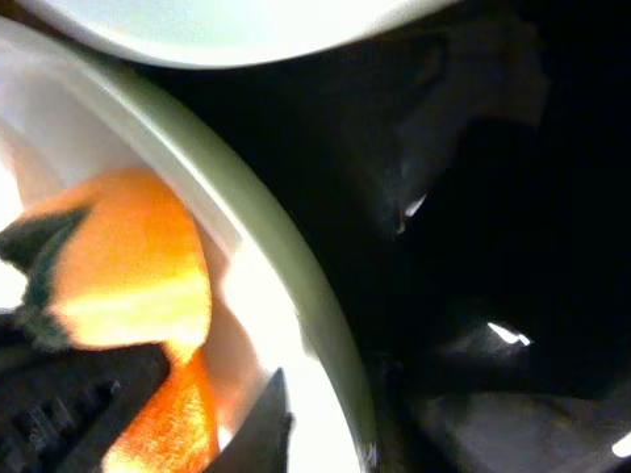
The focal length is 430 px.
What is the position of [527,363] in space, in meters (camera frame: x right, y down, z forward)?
(0.038, 0.023, 0.076)

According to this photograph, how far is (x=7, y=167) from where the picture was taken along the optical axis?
0.441 ft

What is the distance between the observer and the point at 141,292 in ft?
0.264

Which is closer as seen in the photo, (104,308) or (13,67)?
(104,308)

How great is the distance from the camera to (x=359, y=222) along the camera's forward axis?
3.20 inches

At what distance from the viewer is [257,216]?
0.270 ft

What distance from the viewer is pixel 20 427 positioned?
0.079 metres

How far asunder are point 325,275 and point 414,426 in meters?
0.035

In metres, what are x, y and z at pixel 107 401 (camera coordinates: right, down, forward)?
(-0.043, 0.034, 0.088)

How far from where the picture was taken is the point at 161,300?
0.270 feet

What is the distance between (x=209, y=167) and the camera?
0.082m

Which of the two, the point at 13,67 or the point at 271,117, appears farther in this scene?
the point at 13,67

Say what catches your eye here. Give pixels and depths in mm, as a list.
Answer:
- sponge [124,281]: 80 mm

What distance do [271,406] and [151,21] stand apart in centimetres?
6.9

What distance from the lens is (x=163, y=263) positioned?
3.26 inches

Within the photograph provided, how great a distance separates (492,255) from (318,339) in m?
0.036

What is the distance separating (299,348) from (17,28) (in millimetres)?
96
